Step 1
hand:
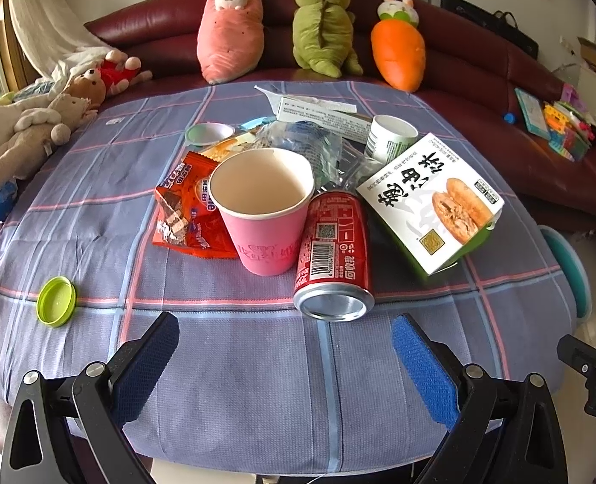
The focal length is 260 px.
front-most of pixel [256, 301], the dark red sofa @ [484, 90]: Pixel [256, 301]
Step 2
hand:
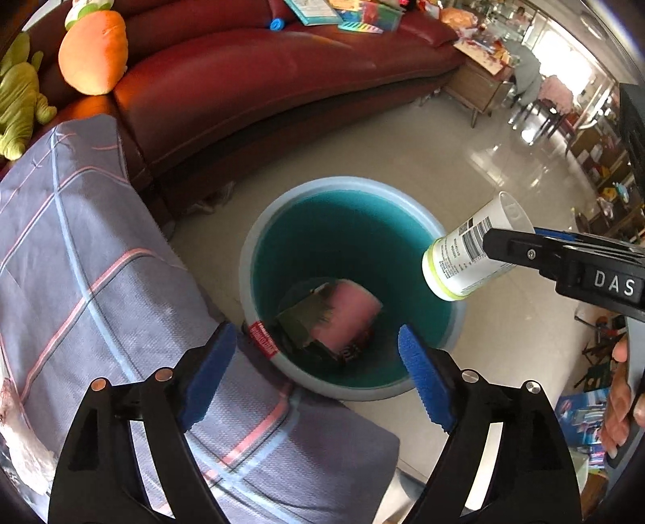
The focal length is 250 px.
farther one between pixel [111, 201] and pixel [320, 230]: Pixel [320, 230]
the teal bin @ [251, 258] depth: 21 cm
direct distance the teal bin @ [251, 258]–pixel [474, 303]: 78 cm
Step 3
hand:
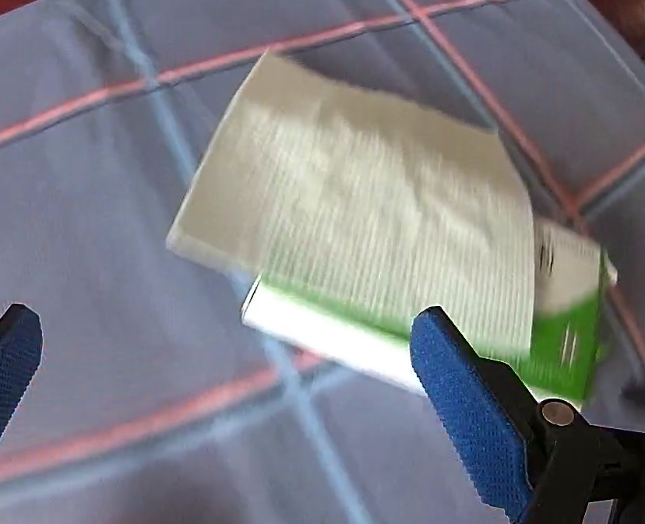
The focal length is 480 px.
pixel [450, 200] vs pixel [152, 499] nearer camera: Pixel [152, 499]
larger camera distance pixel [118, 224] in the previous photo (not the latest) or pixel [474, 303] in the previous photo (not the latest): Pixel [474, 303] in the previous photo (not the latest)
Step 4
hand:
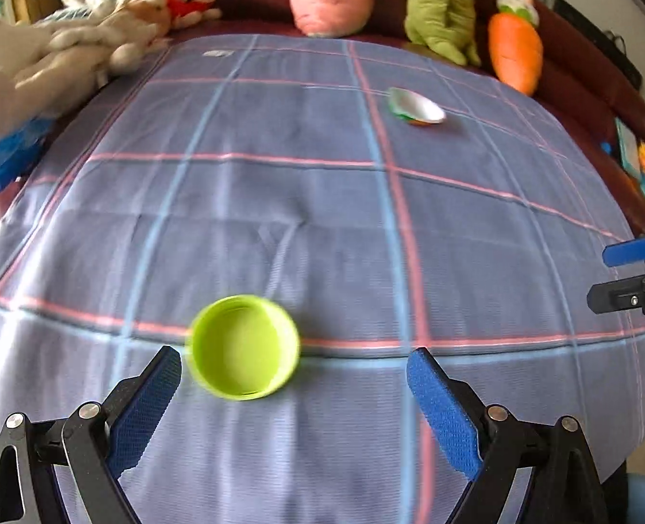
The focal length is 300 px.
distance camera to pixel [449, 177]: 25 cm
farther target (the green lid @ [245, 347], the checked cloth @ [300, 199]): The checked cloth
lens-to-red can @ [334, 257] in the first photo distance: 18 cm
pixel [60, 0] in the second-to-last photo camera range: 22 cm
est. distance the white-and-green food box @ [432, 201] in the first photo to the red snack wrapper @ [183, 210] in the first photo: 20 cm
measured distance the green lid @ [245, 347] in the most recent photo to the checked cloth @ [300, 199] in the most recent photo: 11 cm
